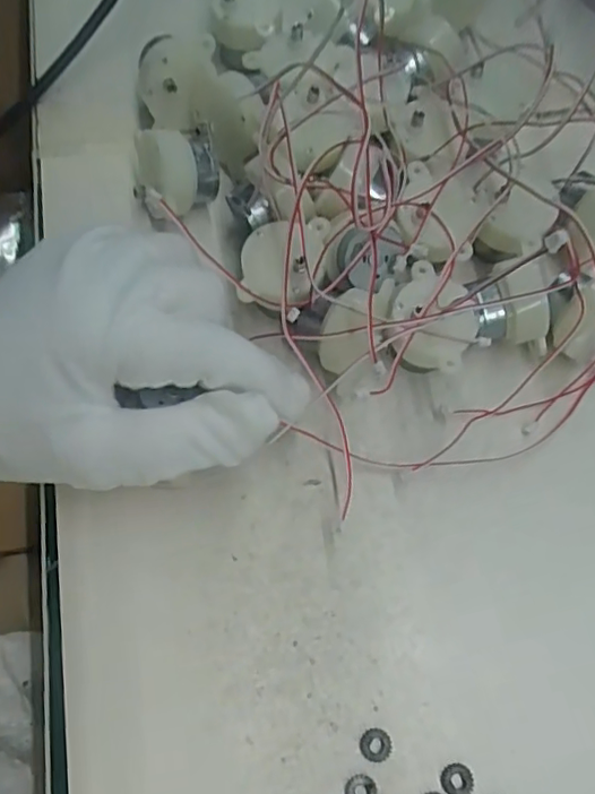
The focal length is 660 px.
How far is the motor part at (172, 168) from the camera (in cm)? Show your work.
Opposite edges: (177, 130), (177, 217)
Physical size ≈ 3.6 cm
Size in pixels = 217 - 130 = 87 px
Distance from the camera = focal length * physical size / size in pixels = 660 * 3.6 / 87 = 27.3 cm
